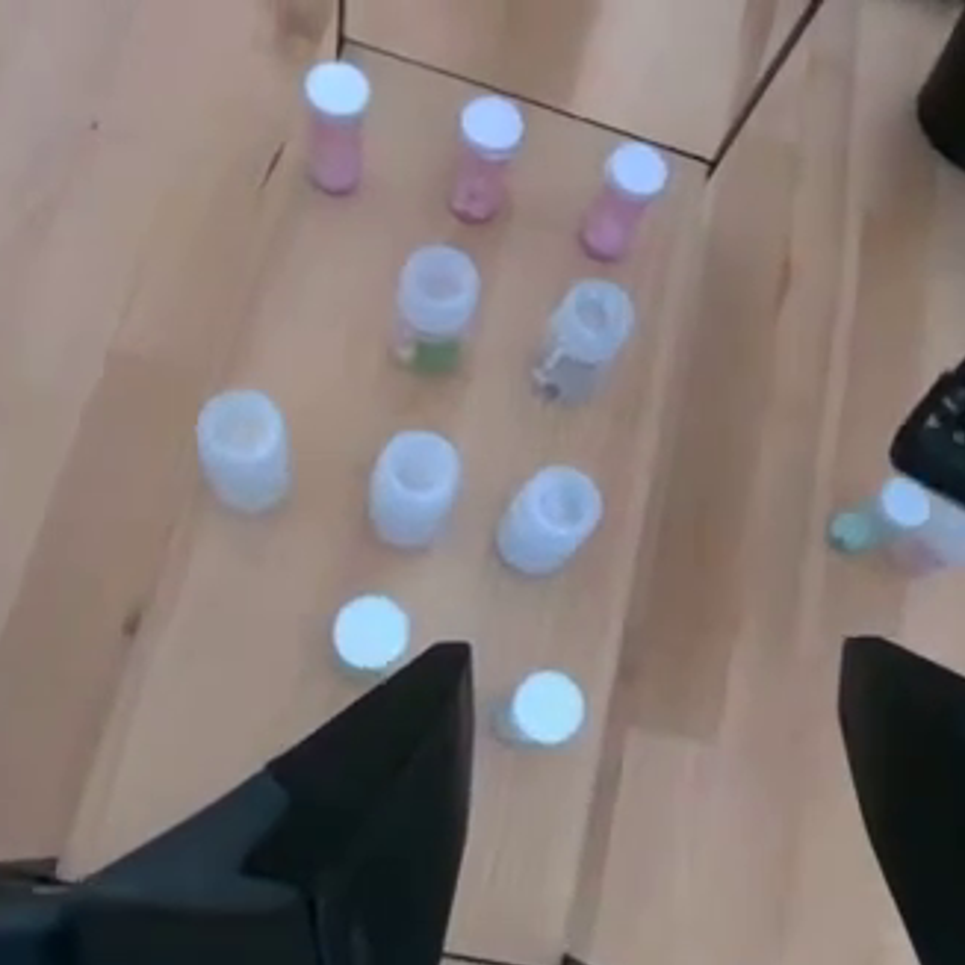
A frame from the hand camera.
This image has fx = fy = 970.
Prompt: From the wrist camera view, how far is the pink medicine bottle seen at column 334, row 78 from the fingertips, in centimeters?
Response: 37.7 cm

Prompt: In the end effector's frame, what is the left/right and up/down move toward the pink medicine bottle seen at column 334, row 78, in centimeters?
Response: 10.9 cm to the left, 9.3 cm up

